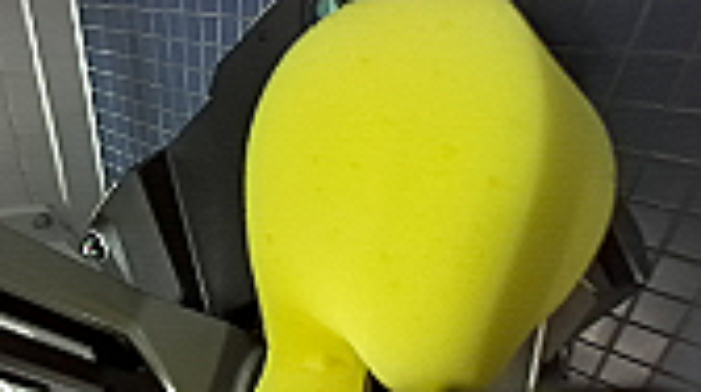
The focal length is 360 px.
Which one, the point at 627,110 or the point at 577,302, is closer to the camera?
the point at 577,302

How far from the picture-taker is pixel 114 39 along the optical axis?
0.819 metres

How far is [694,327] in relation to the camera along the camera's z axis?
433 millimetres

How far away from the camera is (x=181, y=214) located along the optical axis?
468 millimetres

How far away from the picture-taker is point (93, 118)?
0.968 meters

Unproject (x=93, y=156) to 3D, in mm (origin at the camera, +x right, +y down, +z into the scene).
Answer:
(-685, -119, 1007)

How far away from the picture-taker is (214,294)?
0.453m

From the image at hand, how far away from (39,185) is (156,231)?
749 millimetres

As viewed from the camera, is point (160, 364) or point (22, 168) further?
point (22, 168)

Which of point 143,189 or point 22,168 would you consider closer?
point 143,189

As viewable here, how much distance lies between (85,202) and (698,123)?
1.282 meters

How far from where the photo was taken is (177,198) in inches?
18.49

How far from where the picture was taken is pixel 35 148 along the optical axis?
0.908m

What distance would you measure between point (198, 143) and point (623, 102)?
49.5 cm

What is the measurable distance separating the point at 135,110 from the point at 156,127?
0.081m

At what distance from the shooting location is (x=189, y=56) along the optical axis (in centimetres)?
71.1

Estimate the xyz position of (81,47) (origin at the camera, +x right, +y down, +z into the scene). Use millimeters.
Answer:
(-644, -377, 899)
